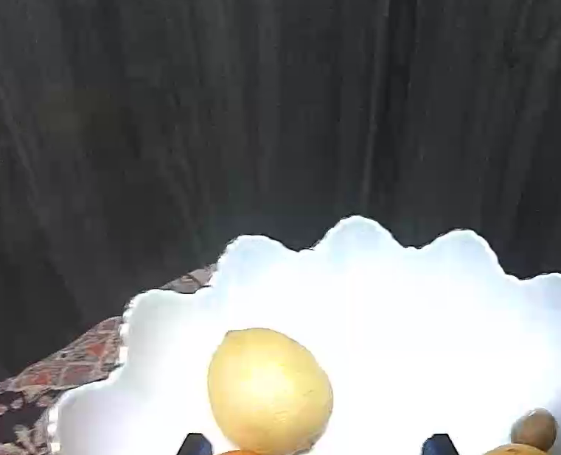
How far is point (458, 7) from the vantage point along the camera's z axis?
0.328 meters

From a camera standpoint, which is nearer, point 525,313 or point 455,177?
point 525,313

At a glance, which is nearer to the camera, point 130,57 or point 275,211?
point 130,57

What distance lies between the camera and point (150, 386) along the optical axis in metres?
0.189

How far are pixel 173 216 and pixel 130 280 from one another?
0.069m

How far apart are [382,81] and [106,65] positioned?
26.9 centimetres

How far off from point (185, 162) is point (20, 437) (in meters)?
0.241

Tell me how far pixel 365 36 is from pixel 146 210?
0.258 metres

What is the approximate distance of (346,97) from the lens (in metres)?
0.435

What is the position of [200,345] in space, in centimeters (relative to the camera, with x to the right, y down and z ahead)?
(-3.9, 5.6, 21.0)

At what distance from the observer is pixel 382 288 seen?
0.241 metres

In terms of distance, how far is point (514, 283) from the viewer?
223 millimetres

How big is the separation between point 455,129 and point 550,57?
121 millimetres

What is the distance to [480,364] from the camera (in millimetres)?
219

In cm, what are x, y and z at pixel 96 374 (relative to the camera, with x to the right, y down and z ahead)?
(-11.5, 8.5, 25.1)

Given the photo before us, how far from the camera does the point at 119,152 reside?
1.067 ft

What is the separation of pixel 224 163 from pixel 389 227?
218 millimetres

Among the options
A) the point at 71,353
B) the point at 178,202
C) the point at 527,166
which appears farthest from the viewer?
the point at 178,202

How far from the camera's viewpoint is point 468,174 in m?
0.387

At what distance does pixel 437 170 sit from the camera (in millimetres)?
419

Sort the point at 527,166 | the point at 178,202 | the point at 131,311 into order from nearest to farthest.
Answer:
the point at 131,311 → the point at 527,166 → the point at 178,202

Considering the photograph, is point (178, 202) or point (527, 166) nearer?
point (527, 166)

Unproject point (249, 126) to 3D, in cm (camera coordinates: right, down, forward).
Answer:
(-2.7, -8.9, 38.8)
